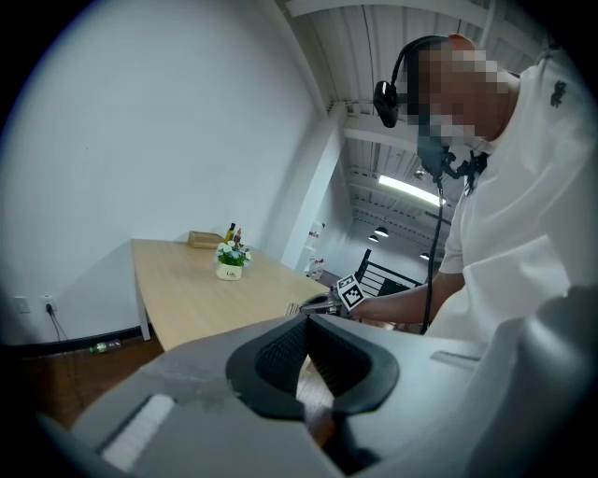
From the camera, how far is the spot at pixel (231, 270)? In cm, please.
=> 62.4 cm.
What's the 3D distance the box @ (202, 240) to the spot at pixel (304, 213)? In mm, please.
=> 1130 mm.
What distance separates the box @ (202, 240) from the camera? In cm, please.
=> 82.0 cm.
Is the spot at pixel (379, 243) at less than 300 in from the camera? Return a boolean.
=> True
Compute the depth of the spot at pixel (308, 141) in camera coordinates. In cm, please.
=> 154.3 cm.
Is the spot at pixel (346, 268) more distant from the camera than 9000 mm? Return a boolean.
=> False
